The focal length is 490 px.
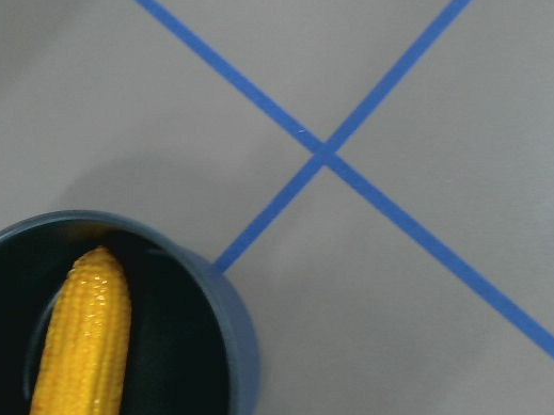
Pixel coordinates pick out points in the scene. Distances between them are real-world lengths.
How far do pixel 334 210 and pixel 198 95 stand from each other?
0.125 meters

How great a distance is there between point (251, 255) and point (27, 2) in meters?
0.263

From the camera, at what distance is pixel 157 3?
361 millimetres

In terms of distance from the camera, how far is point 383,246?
0.306m

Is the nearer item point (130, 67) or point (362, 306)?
point (362, 306)

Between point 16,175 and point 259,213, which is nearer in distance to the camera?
point 259,213

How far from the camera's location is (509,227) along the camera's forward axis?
11.67 inches

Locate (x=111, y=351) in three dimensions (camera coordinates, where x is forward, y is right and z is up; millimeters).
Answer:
(285, -96, -84)

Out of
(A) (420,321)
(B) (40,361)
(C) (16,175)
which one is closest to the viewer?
(A) (420,321)

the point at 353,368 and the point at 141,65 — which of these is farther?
the point at 141,65

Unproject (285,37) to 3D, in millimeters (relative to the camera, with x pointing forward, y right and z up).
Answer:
(341, 6, 117)

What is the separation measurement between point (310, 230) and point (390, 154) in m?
0.071

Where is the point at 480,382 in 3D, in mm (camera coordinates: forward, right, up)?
(283, 118, -102)

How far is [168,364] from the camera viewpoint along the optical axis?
0.308 m

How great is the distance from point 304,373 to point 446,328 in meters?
0.090

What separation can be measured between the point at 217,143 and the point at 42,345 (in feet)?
0.572

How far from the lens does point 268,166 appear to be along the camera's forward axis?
326 millimetres

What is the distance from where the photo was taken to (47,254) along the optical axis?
0.943 ft

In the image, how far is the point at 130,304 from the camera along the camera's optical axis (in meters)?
0.313

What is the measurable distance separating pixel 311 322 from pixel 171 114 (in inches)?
6.70

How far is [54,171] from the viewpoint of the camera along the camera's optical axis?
0.349 metres

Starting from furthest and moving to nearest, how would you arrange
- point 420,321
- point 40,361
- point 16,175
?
point 16,175 → point 40,361 → point 420,321

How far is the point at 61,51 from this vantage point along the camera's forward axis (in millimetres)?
366
